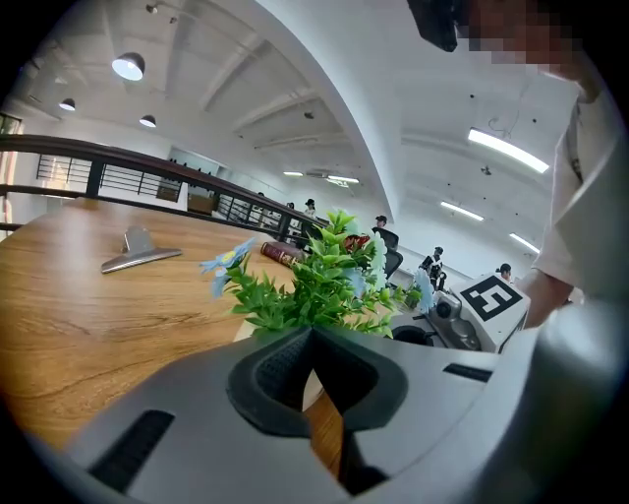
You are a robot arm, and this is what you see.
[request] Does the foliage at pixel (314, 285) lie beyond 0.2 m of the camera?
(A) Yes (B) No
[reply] B
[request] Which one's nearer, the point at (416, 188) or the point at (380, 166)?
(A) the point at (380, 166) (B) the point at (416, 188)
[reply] A
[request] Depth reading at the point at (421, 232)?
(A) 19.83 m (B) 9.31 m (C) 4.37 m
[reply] C
